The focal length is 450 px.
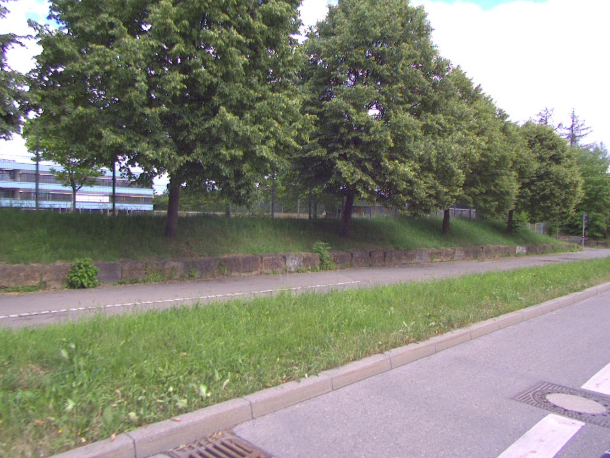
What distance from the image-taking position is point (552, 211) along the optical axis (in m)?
31.0

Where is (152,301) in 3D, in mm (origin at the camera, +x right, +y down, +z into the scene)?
(-3087, 1416, 8916)

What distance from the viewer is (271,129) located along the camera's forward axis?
1170 cm

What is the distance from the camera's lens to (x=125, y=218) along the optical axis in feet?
48.0

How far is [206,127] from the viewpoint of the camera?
38.1 feet

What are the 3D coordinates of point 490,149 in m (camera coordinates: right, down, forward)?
(9.16, -3.83, 23.88)

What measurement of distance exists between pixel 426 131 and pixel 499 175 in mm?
7654

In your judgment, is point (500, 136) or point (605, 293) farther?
point (500, 136)

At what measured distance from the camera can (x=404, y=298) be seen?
817 cm

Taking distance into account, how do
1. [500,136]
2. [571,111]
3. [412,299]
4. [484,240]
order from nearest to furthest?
[412,299]
[500,136]
[484,240]
[571,111]

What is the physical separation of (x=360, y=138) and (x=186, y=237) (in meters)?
7.65

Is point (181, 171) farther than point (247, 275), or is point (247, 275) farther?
point (247, 275)

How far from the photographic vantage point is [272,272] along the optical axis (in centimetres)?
1545

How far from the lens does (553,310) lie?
8828 millimetres

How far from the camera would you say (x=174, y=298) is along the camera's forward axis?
9.43 meters

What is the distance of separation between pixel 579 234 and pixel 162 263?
4357cm

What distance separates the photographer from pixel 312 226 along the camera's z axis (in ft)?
67.7

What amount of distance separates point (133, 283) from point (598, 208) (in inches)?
1825

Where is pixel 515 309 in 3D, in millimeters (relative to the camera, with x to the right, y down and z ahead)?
(3503, 1297, 8116)

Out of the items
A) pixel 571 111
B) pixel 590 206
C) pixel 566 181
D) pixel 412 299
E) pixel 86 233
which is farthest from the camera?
pixel 571 111

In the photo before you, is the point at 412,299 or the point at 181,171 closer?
the point at 412,299

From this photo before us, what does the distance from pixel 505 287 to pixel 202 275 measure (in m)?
8.08

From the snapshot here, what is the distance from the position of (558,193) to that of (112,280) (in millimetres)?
28485
